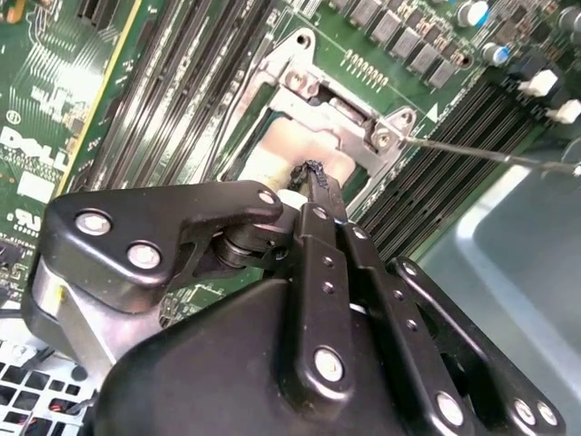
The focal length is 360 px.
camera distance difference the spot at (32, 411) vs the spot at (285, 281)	12.4 cm.
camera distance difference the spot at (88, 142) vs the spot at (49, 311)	5.2 cm.
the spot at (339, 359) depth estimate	6.7 cm.
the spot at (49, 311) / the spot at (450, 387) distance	8.6 cm.
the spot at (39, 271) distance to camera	7.3 cm.
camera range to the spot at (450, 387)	7.3 cm.
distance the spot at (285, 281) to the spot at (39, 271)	5.5 cm.
